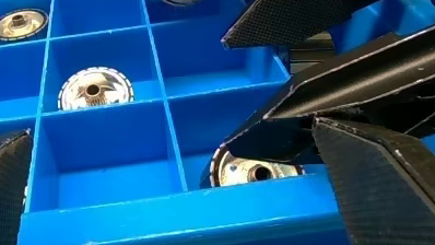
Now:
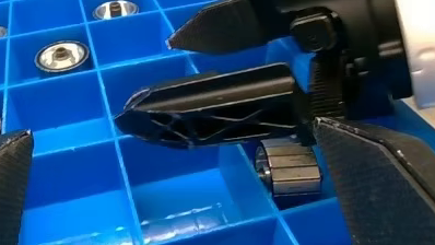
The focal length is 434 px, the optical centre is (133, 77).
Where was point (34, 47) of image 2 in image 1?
out of view
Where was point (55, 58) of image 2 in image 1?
out of view
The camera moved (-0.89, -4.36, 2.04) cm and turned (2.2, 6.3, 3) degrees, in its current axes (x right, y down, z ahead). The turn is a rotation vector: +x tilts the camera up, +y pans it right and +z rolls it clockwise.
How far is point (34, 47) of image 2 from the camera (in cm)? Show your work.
Match in image 1: out of view, so can't triangulate
Depth ≈ 26.8 cm
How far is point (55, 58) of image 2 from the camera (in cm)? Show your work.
Match in image 1: out of view, so can't triangulate
Depth ≈ 25.7 cm
